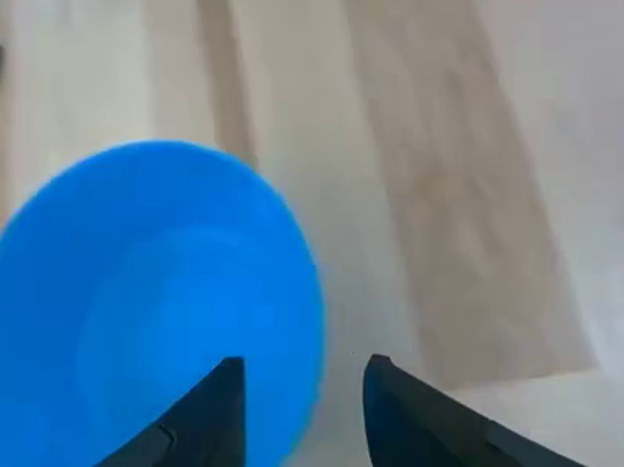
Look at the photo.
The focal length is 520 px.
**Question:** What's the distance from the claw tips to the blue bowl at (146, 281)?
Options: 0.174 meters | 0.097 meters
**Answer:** 0.097 meters

